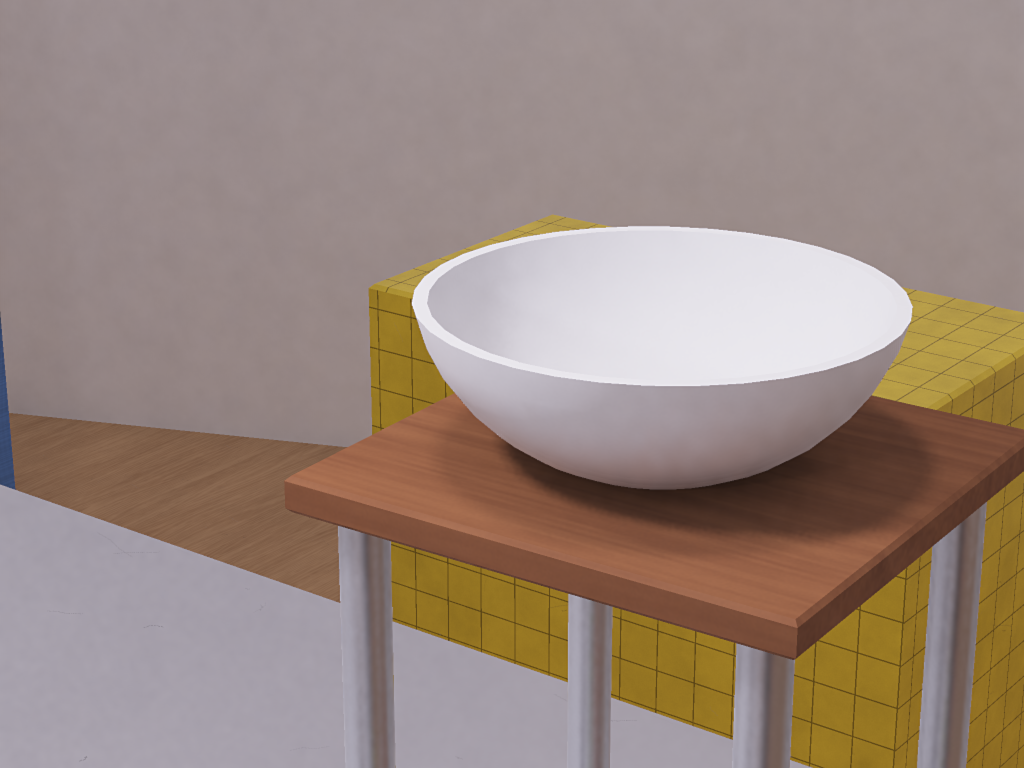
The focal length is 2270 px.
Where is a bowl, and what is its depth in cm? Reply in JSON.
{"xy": [661, 333], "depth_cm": 50.0}
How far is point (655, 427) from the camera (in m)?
0.419
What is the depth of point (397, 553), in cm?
223.0
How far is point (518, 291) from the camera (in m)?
0.493
